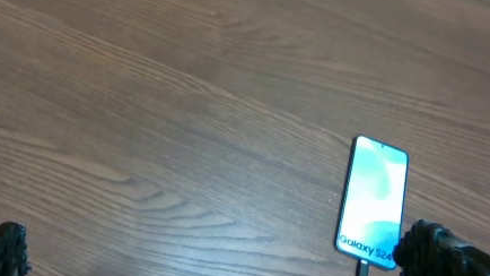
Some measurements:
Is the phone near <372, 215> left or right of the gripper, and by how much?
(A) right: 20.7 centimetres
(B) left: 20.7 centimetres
A
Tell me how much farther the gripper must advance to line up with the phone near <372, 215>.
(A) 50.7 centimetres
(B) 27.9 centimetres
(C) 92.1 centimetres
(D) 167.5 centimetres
B
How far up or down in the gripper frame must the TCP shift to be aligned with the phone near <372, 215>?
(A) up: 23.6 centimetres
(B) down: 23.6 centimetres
B
